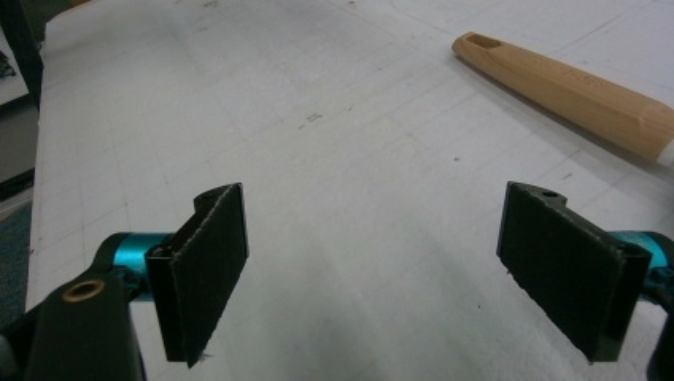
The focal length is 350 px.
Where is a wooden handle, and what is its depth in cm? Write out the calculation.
Pixel: (615, 113)
Edges: (559, 113), (578, 70)
Span in pixels = √((578 - 559)² + (113 - 70)²) = 47 px
Actual span ≈ 2.0 cm
Distance from the camera = focal length · actual span / span in pixels = 350 · 2.0 / 47 = 14.9 cm
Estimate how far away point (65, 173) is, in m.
0.213
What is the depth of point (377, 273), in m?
0.133
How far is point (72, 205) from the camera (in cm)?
19.2
